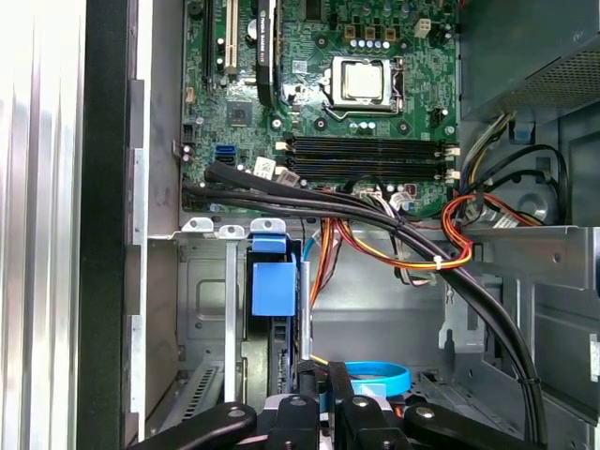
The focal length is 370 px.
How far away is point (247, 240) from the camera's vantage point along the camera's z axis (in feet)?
0.620

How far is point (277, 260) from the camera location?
0.188 metres

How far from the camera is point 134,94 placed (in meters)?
0.169

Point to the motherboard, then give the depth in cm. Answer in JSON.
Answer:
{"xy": [376, 56], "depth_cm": 33.4}

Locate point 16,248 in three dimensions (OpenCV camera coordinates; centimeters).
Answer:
(-25.2, 1.7, 32.5)

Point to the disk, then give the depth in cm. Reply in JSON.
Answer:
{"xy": [277, 352], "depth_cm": 18.7}

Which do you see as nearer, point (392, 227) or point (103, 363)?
point (103, 363)

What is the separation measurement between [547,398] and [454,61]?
0.936 ft

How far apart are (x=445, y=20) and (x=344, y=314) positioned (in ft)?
0.948

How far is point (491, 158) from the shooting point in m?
0.347

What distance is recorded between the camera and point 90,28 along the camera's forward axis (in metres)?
0.164

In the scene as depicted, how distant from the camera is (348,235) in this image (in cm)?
26.8

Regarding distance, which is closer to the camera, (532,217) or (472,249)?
(472,249)

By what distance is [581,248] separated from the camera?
0.655ft

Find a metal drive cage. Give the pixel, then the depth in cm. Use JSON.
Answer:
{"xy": [202, 309], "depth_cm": 33.2}

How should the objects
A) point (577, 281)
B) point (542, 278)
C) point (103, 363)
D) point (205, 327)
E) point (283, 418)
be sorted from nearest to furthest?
1. point (283, 418)
2. point (103, 363)
3. point (577, 281)
4. point (542, 278)
5. point (205, 327)

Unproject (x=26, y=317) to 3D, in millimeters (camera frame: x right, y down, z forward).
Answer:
(-241, 77, 323)

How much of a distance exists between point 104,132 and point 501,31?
0.968 ft

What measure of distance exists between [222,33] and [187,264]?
0.677 feet

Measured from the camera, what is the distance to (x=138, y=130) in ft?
0.559
